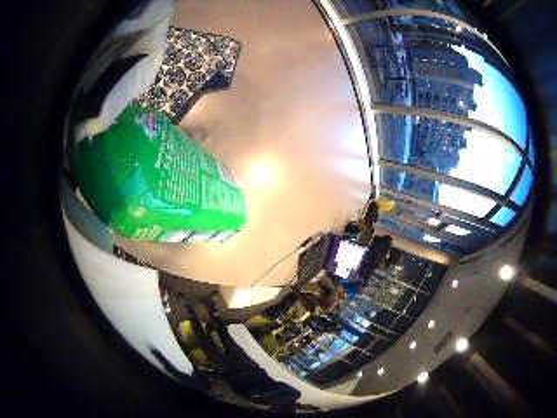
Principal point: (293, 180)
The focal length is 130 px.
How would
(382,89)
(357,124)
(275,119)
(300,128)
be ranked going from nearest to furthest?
(275,119)
(300,128)
(357,124)
(382,89)

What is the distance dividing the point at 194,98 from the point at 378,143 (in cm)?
263.6

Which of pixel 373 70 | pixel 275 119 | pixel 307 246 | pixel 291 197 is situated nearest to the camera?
pixel 275 119

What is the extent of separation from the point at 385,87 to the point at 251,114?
306.5 centimetres

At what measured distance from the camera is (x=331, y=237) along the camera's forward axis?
0.691m

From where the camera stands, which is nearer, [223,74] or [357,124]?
[223,74]

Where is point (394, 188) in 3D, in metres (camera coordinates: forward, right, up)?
(2.908, 2.562, -0.373)

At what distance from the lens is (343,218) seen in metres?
0.806

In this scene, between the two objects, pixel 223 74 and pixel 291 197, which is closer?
pixel 223 74

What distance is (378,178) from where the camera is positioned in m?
2.676

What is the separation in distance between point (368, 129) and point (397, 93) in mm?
2007

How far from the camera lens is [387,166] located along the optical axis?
2.344 metres

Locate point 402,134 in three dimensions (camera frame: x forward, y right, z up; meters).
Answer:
(2.560, 2.622, 0.974)

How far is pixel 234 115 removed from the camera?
0.794 ft

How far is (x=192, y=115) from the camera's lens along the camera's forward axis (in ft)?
0.612

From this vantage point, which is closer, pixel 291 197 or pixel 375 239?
pixel 291 197

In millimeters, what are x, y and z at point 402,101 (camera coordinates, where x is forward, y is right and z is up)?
(2293, 2570, 1751)

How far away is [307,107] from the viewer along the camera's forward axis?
37.2 centimetres

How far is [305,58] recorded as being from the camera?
31.5 cm

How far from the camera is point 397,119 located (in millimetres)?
2517

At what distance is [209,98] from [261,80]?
0.414ft

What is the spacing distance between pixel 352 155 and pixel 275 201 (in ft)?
1.609

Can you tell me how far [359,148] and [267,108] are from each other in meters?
0.603
